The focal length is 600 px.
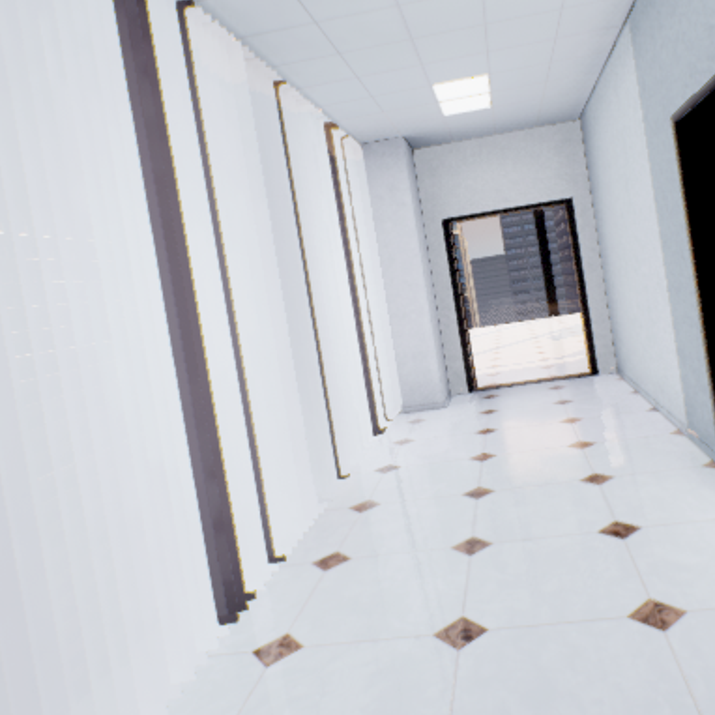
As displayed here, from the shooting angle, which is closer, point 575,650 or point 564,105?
point 575,650

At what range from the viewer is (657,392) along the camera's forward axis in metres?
4.81

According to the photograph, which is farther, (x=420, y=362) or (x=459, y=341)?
(x=459, y=341)

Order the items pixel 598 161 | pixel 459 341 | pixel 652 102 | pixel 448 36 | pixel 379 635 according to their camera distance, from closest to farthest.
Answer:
1. pixel 379 635
2. pixel 652 102
3. pixel 448 36
4. pixel 598 161
5. pixel 459 341

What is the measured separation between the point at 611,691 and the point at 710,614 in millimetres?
555

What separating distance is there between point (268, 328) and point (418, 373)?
245 feet

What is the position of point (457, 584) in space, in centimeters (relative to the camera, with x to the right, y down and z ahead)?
(47, 102, 279)

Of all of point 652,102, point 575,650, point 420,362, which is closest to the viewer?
point 575,650

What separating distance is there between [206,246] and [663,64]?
301 centimetres

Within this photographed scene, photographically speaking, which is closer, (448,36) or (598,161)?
(448,36)

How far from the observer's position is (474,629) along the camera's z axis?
7.93ft

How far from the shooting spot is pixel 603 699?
189 centimetres

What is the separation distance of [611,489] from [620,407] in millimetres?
1995

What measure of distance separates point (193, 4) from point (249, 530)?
10.0 feet

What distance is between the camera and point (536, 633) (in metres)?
2.30

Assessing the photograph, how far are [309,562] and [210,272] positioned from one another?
1838 mm

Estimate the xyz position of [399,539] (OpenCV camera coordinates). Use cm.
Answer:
(26, 99, 341)

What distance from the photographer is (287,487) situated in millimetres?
4795

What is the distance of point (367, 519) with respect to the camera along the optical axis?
3819mm

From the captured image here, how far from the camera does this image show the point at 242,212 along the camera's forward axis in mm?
79003

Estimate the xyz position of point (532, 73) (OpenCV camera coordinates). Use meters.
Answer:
(1.49, -2.41, 4.72)

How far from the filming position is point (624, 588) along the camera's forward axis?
2.44 metres

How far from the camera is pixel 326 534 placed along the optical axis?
147 inches
